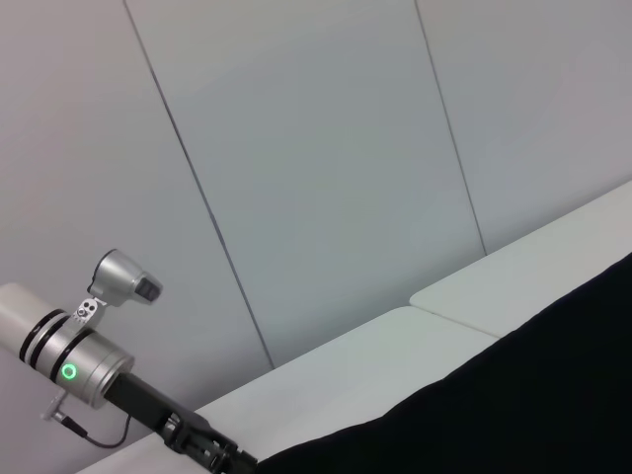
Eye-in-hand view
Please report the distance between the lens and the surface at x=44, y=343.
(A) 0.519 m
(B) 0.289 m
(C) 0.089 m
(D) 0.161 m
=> A
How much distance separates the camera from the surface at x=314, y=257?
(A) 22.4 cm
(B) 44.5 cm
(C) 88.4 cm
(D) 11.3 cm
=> C
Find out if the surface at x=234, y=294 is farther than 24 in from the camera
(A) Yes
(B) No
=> A
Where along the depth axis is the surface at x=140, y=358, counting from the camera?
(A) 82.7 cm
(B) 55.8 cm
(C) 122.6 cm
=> A
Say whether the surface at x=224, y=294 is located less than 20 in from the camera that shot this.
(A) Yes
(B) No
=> B
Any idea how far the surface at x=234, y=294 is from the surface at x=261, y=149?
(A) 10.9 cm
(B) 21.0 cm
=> B
